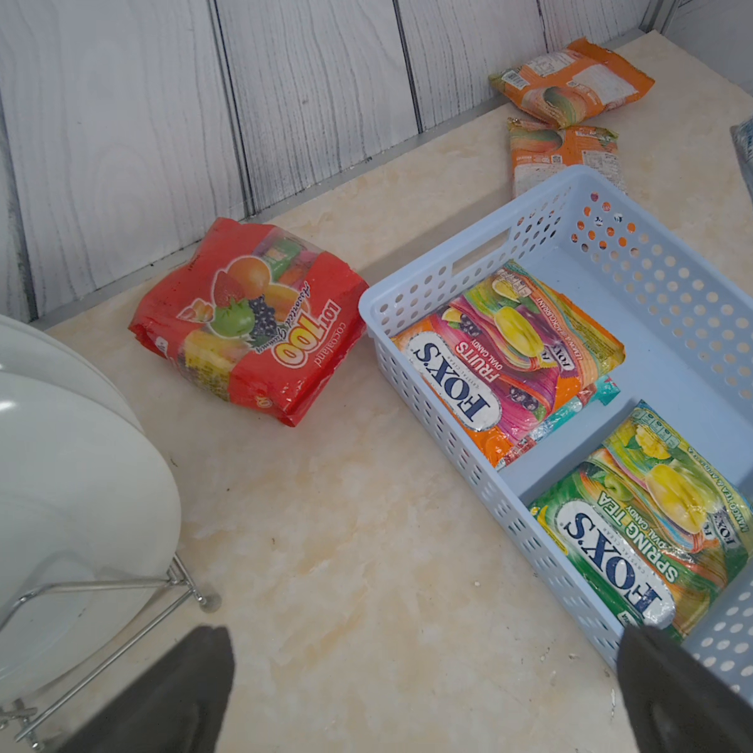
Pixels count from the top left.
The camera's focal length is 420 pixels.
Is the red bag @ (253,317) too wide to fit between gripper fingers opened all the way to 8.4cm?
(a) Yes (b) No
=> a
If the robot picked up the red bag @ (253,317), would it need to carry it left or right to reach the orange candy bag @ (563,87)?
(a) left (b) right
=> b
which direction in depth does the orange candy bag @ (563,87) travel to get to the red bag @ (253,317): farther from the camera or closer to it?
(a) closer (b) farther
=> a
